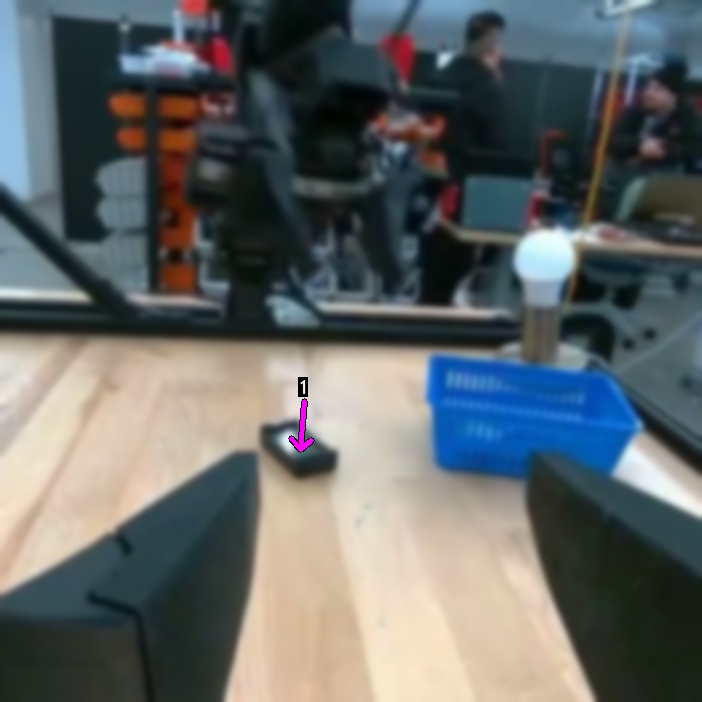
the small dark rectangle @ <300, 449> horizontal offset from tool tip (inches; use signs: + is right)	-1.1
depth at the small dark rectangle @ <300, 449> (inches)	18.8
